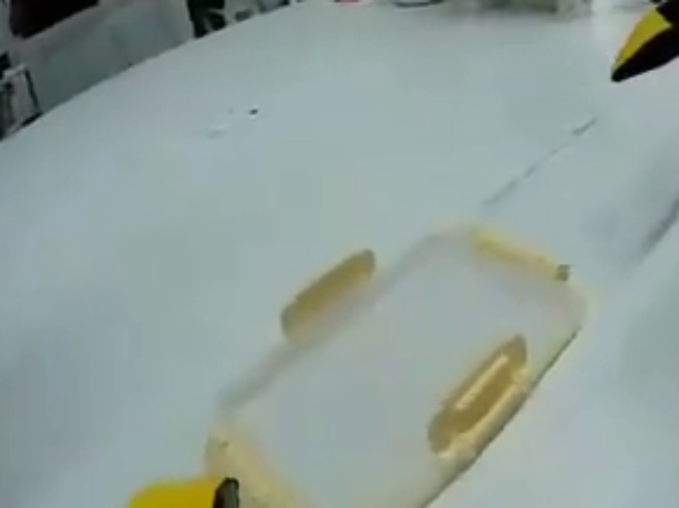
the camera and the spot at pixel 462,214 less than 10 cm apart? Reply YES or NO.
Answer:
NO
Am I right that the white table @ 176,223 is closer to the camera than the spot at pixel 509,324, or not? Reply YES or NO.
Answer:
NO
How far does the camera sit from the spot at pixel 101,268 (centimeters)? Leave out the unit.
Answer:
37.4
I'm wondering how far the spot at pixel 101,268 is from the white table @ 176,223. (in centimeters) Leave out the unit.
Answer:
7.4
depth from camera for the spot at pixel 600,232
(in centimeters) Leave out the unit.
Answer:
27.5
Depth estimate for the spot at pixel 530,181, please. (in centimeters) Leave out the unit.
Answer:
33.4
